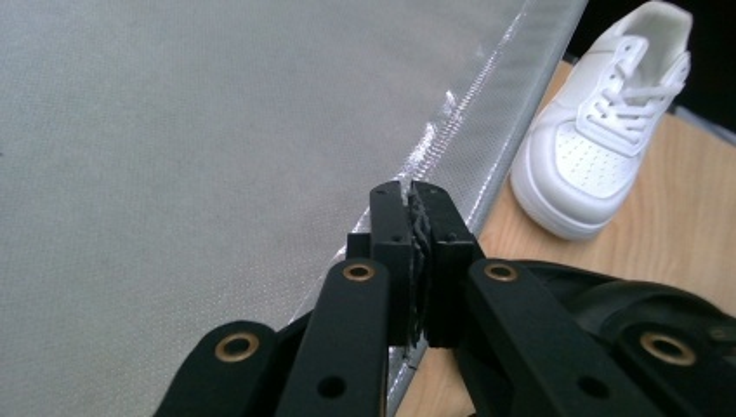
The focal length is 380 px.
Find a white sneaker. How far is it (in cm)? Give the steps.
Pixel: (589, 134)
Opposite edges: (559, 91), (650, 138)
Span in pixels = √((650 − 559)² + (138 − 91)²) = 102 px
Real span ≈ 9.4 cm
Distance = focal length × real span ÷ span in pixels = 380 × 9.4 ÷ 102 = 35.0 cm
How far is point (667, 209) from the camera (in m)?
0.39
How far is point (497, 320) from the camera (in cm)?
6.2
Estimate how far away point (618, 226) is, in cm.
36.7
